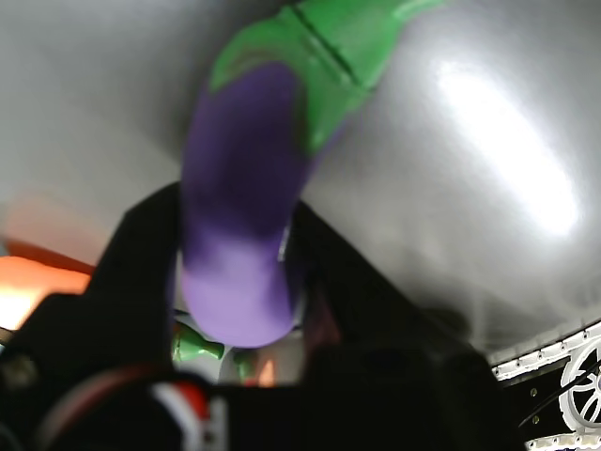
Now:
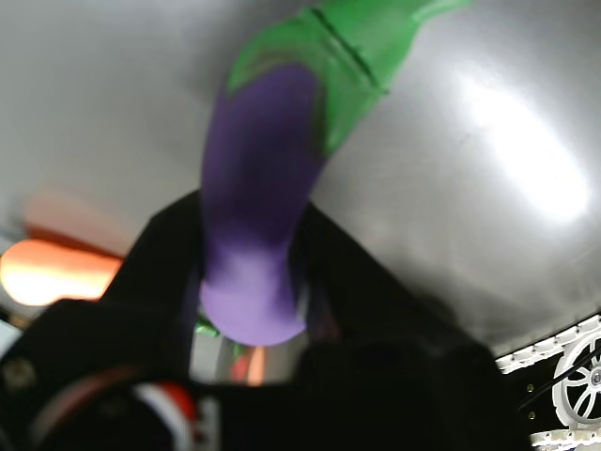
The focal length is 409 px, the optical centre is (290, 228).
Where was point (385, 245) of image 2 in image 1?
[423, 263]
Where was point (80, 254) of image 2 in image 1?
[66, 272]
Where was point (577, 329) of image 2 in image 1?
[584, 334]
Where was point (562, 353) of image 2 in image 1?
[568, 358]
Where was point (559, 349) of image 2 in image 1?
[565, 354]
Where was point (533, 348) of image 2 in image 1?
[540, 353]
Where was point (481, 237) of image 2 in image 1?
[520, 253]
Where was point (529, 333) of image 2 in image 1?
[534, 338]
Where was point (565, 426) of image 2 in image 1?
[572, 430]
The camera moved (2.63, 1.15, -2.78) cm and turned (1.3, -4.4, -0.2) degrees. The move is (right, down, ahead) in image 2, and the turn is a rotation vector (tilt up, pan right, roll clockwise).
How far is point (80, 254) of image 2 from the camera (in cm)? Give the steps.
Match in image 1: (66, 272)
Lens distortion: too large to triangulate
Depth by eye: about 22.9 cm
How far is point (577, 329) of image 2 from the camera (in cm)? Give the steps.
Match in image 1: (584, 334)
Lens distortion: too large to triangulate
Depth by eye: about 26.7 cm
